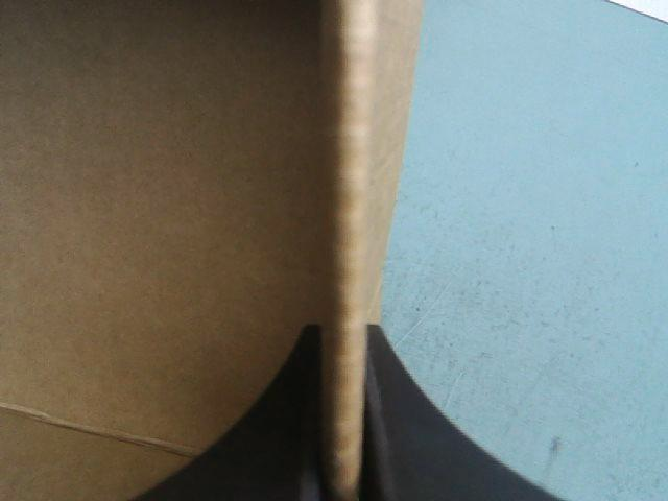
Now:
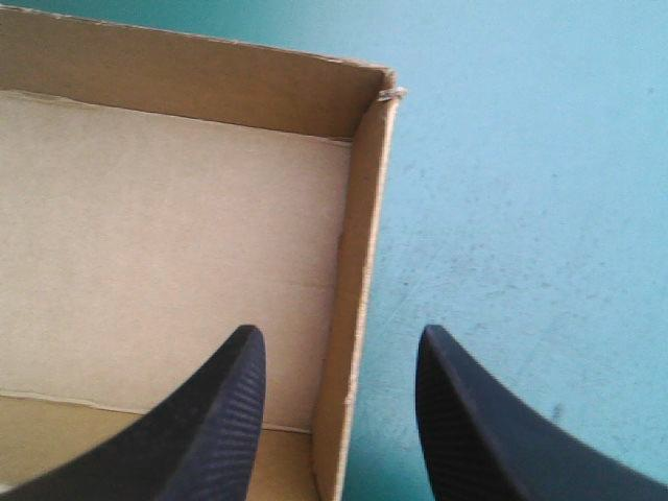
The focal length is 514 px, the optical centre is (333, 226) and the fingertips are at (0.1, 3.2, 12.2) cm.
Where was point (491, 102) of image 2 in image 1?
[498, 161]
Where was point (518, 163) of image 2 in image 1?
[521, 214]
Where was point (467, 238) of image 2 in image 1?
[474, 274]
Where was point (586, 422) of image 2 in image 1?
[583, 457]
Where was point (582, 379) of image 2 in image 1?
[579, 415]
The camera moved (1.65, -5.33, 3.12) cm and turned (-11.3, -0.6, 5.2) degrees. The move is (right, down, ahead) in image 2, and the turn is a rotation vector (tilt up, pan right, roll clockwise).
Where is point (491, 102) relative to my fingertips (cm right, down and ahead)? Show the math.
Same point in image 1: (498, 161)
Lens distortion: small
Without the rotation = (498, 161) rotated by (11.3, 0.6, -5.2) degrees = (501, 38)
Shift in y = 38 - 102 = -64 px
Pixels from centre = 38 - 226 = -188 px
Depth = (focal length * move down - pixels from centre * move ahead) / shift = (514 * (-5.33) - (-188) * 3.12) / (-64) = (-2739.62 - (-586.56)) / (-64) = -2153.06 / (-64) = 33.6 cm
Right of the camera: about 10.2 cm
Down from the camera: about -8.0 cm
Offset = (right, down, depth) - fingertips = (10.2, -8.0, 33.6) - (0.1, 3.2, 12.2) = (10.1, -11.2, 21.4) cm
Is that point where the fingertips would close? no
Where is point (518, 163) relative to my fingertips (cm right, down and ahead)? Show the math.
Same point in image 1: (521, 214)
Lens distortion: small
Without the rotation = (521, 214) rotated by (11.3, 0.6, -5.2) degrees = (526, 93)
Shift in y = 93 - 163 = -70 px
Pixels from centre = 93 - 226 = -133 px
Depth = (focal length * move down - pixels from centre * move ahead) / shift = (514 * (-5.33) - (-133) * 3.12) / (-70) = (-2739.62 - (-414.96)) / (-70) = -2324.66 / (-70) = 33.2 cm
Right of the camera = (x - centre x) * depth / focal length = (518 - 333) * 33.2 / 514 = 11.9 cm
Down from the camera = (y - centre y) * depth / focal length = (163 - 226) * 33.2 / 514 = -4.1 cm
Offset = (right, down, depth) - fingertips = (11.9, -4.1, 33.2) - (0.1, 3.2, 12.2) = (11.8, -7.3, 21.0) cm
Is that point where the fingertips would close? no
